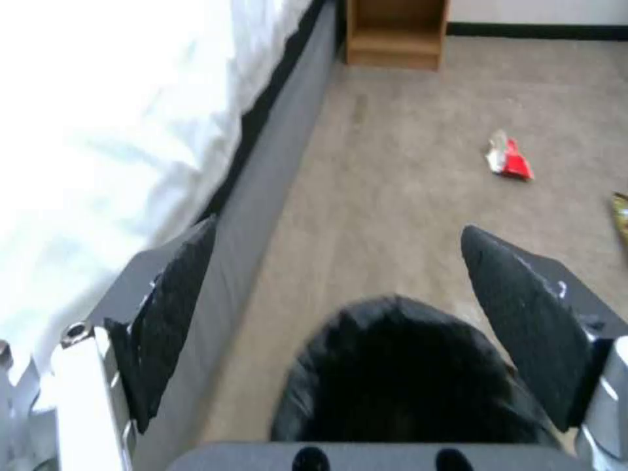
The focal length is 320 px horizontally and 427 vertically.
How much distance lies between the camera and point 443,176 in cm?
96.9

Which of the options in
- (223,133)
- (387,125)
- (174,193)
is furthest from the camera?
(387,125)

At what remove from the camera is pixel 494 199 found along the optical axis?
90.2 cm

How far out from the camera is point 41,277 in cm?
25.9

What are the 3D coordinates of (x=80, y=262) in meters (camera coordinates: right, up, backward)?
(-0.213, -0.019, -0.291)

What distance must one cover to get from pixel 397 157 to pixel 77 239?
91.3cm

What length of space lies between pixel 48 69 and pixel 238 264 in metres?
0.46

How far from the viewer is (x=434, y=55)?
1335mm

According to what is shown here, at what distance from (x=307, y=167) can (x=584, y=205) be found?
78.8 cm

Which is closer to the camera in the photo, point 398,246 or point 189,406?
point 189,406

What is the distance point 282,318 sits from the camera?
28.44 inches

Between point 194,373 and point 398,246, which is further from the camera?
point 398,246

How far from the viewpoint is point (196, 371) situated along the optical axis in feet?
1.96

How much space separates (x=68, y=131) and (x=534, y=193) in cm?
105.5

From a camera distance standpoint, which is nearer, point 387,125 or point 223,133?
point 223,133

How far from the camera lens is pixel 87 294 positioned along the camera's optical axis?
0.984 feet

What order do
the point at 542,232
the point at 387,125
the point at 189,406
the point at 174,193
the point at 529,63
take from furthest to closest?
the point at 529,63
the point at 387,125
the point at 542,232
the point at 189,406
the point at 174,193

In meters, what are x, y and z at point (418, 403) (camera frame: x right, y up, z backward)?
(0.150, -0.178, -0.448)

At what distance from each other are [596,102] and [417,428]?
125.4cm

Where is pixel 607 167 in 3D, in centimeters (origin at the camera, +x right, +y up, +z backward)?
(88.7, 15.2, -95.0)

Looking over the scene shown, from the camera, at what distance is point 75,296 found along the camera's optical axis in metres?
0.29

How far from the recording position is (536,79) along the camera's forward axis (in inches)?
49.90

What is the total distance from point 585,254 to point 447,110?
578mm
